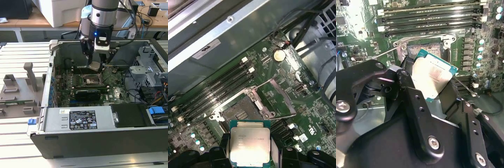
From this vantage point, how far off is the open cpu socket at (241, 112), in inches? Return JSON.
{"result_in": 9.7}
For the surface at (257, 152) and the surface at (320, 73), whose distance to the camera is larger? Return JSON.
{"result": "surface at (320, 73)"}
Say which is more distant from the camera: the surface at (220, 100) or the surface at (247, 157). Return JSON.
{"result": "surface at (220, 100)"}
